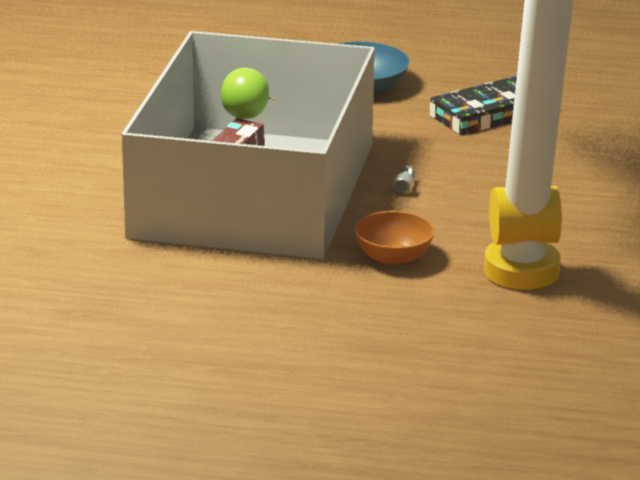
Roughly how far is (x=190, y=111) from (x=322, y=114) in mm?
215

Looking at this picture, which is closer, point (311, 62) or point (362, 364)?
point (362, 364)

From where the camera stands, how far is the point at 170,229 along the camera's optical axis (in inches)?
128.04

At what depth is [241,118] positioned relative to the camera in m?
3.418

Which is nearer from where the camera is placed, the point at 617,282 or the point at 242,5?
the point at 617,282

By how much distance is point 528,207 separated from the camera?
10.161 feet

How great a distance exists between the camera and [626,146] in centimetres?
357.6

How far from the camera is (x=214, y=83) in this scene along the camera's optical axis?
3572 millimetres

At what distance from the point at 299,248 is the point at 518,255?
1.058 feet

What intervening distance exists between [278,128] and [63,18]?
2.107 feet

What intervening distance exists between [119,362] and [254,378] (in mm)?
185

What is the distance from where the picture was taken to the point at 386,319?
306.9 cm

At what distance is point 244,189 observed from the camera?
319.7 centimetres

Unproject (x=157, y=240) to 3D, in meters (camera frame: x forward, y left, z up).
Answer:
(3.265, 0.240, -0.001)

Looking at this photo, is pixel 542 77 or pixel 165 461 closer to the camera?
pixel 165 461

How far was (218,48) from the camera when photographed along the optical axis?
3542mm

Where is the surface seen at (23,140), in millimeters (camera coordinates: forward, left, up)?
(3571, 479, 161)

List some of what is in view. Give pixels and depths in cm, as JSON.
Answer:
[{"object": "bowl", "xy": [394, 236], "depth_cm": 326.3}, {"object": "bolt", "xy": [404, 181], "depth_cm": 339.4}]
